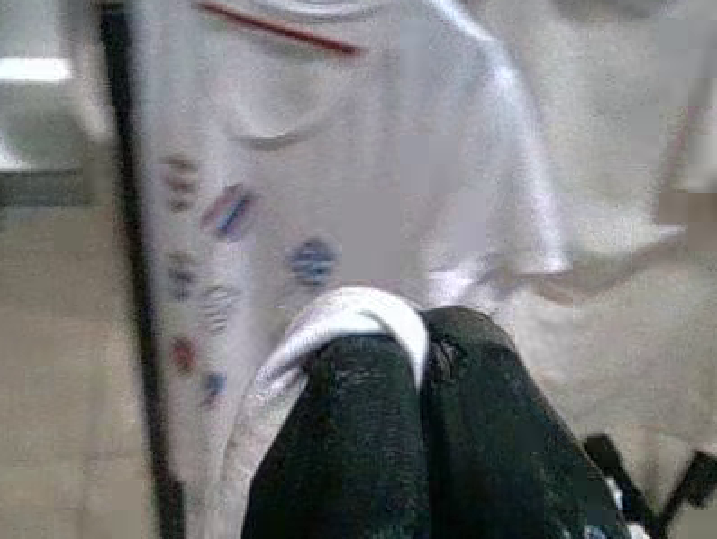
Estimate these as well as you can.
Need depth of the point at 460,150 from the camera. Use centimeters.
47.2cm
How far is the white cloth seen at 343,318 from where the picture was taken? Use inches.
3.4in
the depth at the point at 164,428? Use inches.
28.9in
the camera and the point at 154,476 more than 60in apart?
no
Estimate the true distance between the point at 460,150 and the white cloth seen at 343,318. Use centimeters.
39.9cm
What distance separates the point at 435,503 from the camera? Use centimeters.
6.9cm
